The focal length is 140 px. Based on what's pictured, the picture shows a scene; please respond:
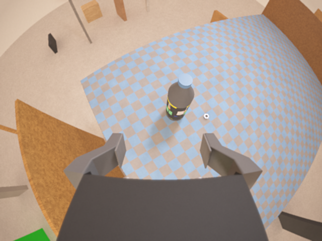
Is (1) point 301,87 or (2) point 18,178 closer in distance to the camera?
(1) point 301,87

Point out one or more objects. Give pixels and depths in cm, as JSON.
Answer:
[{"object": "bottle", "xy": [179, 97], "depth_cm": 31.5}, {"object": "nut", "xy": [207, 115], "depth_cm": 47.2}]

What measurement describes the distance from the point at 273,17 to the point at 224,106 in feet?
3.529

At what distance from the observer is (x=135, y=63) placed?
53.5cm

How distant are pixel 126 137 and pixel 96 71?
0.314m

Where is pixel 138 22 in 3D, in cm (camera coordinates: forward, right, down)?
(178.3, -33.9, -152.1)

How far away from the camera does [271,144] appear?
0.450m

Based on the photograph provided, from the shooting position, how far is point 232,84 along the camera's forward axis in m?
0.516

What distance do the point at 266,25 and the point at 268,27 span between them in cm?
1.5

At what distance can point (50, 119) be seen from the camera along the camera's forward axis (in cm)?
55.0

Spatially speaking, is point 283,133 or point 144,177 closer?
point 144,177

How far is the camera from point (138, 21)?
5.865 ft

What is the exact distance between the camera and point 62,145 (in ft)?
1.822

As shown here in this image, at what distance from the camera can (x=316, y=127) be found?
1.539ft

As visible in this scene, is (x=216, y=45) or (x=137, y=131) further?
(x=216, y=45)

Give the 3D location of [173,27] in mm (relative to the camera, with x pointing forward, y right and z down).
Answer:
(1752, 183, -1389)

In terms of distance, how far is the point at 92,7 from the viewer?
159.1cm

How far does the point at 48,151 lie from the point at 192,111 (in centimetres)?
58.6
